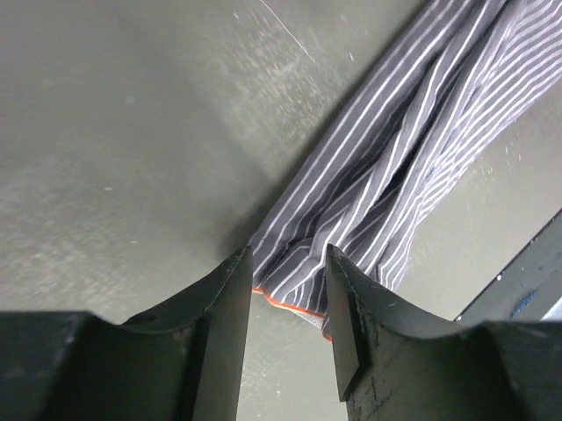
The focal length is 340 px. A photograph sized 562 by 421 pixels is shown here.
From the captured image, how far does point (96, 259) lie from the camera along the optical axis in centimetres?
15.6

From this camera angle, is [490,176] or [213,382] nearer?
[213,382]

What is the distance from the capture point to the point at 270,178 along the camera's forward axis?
0.587ft

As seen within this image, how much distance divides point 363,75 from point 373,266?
0.335 feet

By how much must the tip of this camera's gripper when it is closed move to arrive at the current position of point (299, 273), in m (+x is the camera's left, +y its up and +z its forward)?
(-0.006, -0.011, 0.016)

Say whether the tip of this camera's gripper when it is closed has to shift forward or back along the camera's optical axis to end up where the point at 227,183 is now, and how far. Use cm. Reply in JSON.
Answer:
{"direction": "forward", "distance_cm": 2.1}

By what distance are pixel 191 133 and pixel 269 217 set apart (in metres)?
0.055

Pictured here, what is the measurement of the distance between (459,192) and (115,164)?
225mm

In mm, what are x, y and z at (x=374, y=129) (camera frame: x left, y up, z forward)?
(-46, 42, 177)

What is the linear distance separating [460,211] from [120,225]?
23.0 cm

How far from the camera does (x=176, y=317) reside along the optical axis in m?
0.075

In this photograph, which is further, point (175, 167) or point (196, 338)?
point (175, 167)

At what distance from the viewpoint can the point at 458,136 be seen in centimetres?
18.8

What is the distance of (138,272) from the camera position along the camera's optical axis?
6.55 inches

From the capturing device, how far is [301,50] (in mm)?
162

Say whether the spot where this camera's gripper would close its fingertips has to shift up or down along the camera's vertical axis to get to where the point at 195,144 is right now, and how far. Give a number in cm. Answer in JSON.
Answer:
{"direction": "up", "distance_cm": 5.0}

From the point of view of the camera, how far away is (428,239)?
0.825 feet

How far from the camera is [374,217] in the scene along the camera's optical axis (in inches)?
6.97

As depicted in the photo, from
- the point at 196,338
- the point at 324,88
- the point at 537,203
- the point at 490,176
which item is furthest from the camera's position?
the point at 537,203

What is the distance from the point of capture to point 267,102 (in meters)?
0.164

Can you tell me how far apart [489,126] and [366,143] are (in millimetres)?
91

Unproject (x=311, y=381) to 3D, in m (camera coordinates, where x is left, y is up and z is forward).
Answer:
(-0.019, -0.126, 0.252)

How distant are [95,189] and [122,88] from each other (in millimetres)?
44

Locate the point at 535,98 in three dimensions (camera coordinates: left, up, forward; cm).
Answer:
(-16.5, 7.5, 22.5)

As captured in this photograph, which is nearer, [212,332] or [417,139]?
[212,332]

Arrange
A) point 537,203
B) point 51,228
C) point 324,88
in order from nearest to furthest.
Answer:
point 51,228 < point 324,88 < point 537,203

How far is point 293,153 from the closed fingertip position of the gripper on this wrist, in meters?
0.058
